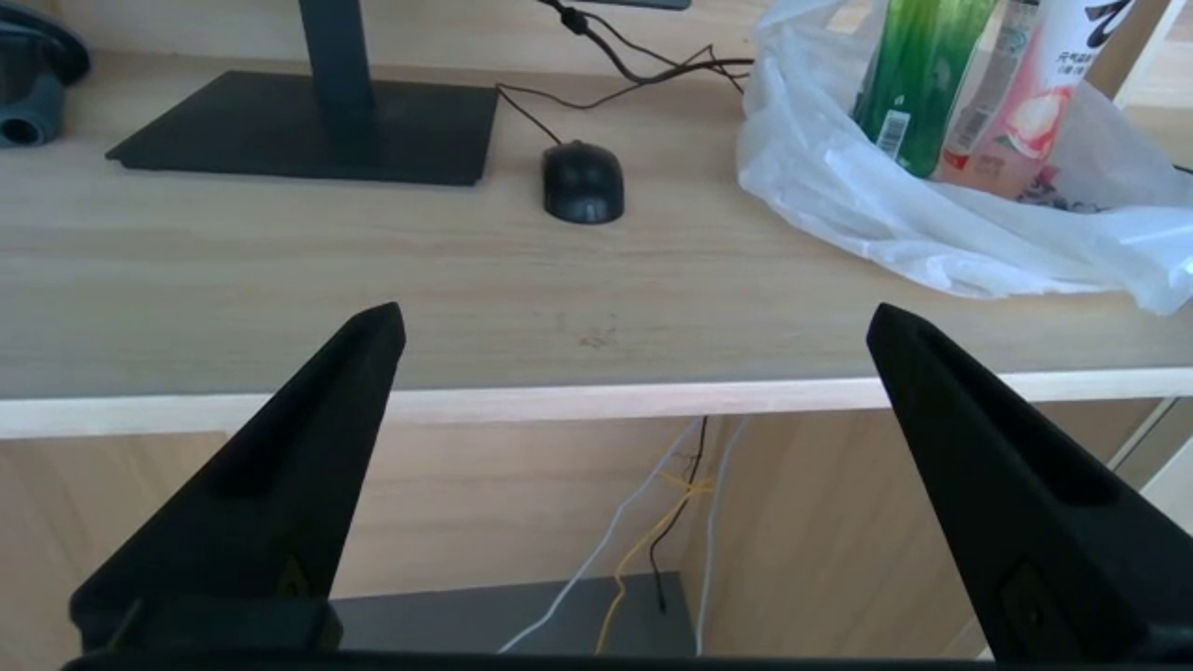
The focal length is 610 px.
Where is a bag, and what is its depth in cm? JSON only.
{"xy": [979, 245], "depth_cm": 31.4}
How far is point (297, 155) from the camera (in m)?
0.393
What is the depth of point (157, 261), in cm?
29.2
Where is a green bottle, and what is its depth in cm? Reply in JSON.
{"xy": [934, 28], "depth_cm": 36.2}
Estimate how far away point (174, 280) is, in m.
0.280
